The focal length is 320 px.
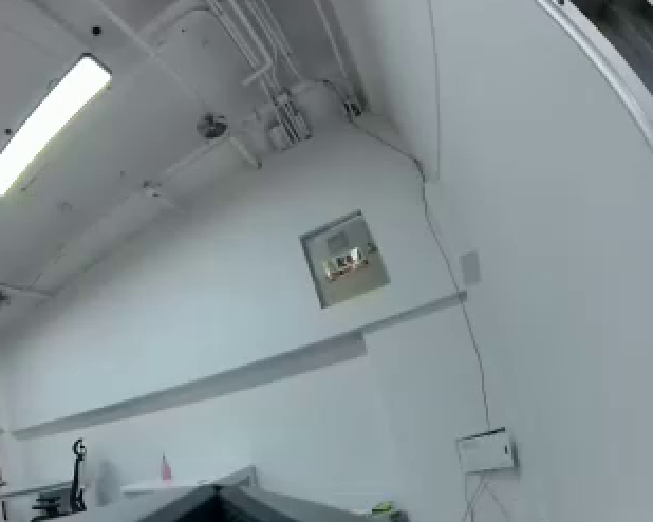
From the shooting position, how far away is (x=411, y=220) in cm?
211.7

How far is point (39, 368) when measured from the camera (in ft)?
8.573

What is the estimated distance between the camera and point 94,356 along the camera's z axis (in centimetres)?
245.3

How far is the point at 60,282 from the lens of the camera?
2858 millimetres

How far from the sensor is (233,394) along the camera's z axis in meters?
2.118

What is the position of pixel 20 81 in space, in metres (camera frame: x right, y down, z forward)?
(-1.868, -1.365, 1.413)

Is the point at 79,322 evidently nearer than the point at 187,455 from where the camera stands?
No

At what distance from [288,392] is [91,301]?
91.54 inches

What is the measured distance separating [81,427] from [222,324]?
2.140m

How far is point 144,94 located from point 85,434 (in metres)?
3.258

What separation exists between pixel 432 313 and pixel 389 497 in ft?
3.748

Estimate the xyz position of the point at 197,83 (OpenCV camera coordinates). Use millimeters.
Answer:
(-816, -1293, 2054)

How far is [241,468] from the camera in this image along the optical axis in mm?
1903

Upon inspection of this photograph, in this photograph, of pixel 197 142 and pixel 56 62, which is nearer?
pixel 56 62

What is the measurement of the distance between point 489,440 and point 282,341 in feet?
4.509

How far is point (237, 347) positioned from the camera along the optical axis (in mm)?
2140

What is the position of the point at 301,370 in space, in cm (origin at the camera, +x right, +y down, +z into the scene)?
(-14.8, 73.3, 207.0)

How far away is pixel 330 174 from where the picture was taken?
2.383 metres

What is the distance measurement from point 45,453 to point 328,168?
14.394 ft

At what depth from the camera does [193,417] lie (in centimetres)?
212.4

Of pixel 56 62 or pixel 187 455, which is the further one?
pixel 187 455
